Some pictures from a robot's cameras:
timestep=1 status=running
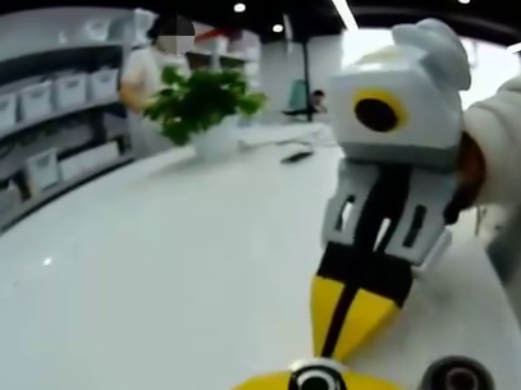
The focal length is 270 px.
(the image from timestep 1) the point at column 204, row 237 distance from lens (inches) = 13
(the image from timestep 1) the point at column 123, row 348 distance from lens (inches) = 6
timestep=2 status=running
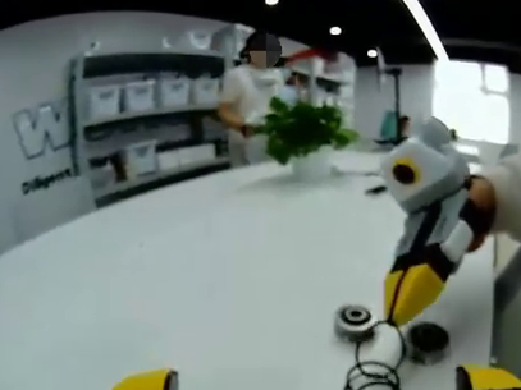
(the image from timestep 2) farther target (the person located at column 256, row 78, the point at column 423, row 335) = person located at column 256, row 78
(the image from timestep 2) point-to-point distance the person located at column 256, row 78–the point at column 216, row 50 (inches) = 51
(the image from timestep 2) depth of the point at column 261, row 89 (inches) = 66
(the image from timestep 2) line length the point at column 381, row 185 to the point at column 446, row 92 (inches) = 192
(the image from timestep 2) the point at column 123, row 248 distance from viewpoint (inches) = 21
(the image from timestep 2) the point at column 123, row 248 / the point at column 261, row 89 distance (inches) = 56
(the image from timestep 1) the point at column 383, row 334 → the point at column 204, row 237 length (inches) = 9
